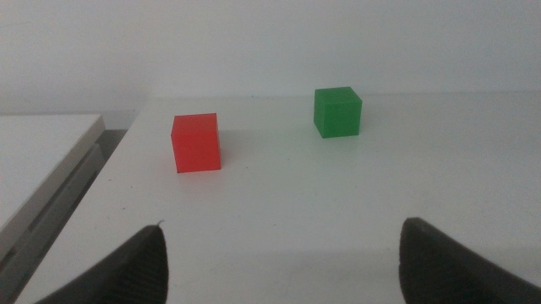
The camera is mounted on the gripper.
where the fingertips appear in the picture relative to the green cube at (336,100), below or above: below
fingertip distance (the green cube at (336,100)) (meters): 0.402
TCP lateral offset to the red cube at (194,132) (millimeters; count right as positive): -88
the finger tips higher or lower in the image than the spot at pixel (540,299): higher
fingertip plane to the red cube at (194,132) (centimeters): 31.1
